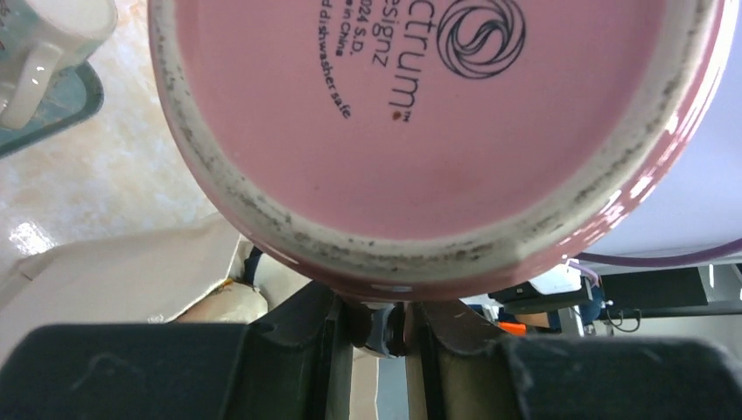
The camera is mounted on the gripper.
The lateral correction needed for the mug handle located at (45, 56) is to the left.
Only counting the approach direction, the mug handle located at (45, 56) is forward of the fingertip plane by 8.7 inches.
